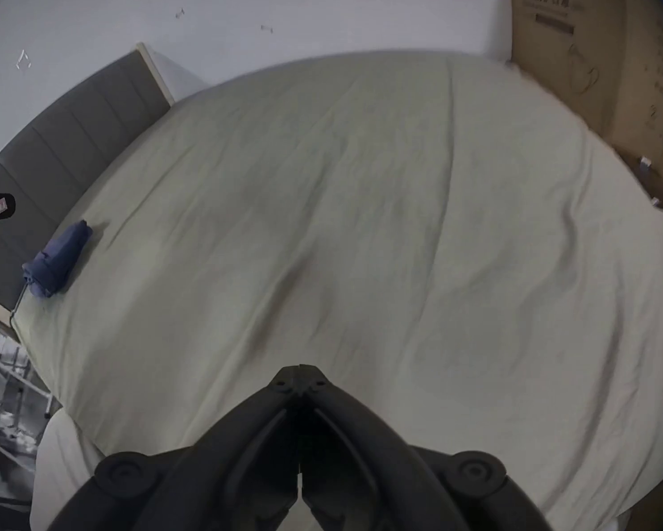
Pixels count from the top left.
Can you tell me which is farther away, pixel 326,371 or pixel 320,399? pixel 326,371
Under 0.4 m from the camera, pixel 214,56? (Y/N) N
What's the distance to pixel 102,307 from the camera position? 0.248 m
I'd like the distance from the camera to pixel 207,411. 0.166 m
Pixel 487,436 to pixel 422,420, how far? 0.055 m
